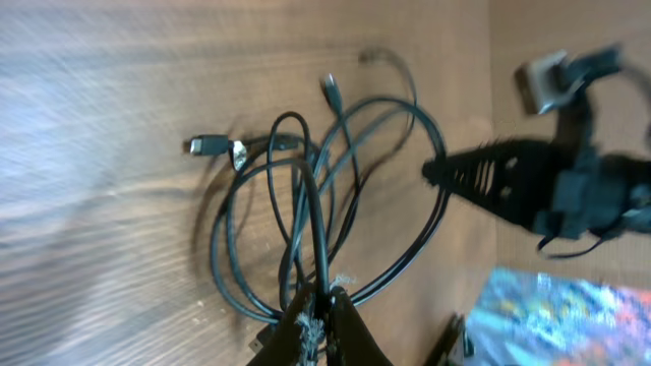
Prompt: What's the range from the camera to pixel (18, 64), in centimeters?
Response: It's roughly 14.1 centimeters from the lens.

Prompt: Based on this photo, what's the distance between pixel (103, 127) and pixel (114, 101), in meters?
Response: I'd say 0.015 meters.

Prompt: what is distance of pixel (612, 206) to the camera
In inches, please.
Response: It's 8.9 inches away.

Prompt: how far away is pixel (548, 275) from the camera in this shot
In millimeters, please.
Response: It's about 901 millimeters away.

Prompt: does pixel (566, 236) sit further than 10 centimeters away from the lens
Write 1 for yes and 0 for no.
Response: 1

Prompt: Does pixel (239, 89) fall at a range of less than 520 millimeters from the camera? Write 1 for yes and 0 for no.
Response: 1

